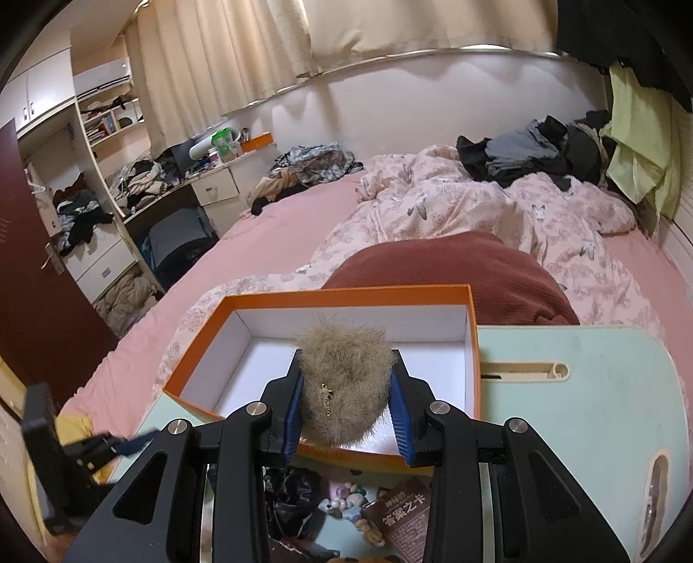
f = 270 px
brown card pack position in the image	(405, 507)
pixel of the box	(329, 299)
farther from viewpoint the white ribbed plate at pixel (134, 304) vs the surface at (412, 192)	no white ribbed plate in this image
